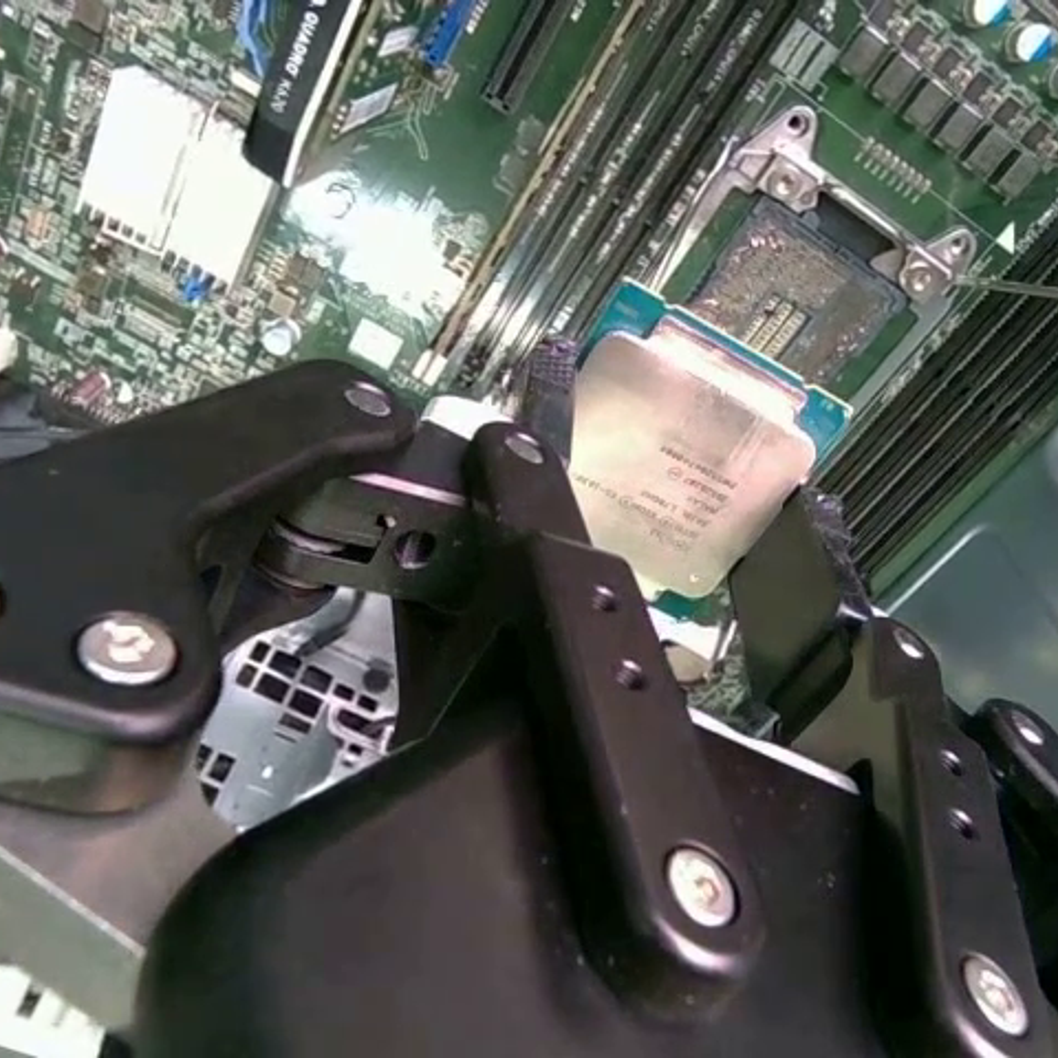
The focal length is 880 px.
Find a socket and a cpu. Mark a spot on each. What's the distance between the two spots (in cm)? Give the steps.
Socket: pixel (816, 276), depth ≈ 24.2 cm
Cpu: pixel (677, 439), depth ≈ 14.4 cm
Gap across the image ≈ 7.2 cm
Depth gap = 24.2 - 14.4 = 9.8 cm
Distance = √(gap across the image² + depth gap²) = √(7.2² + 9.8²) = 12.2 cm
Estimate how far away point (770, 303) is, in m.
0.247
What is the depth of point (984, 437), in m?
0.266
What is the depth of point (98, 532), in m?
0.069
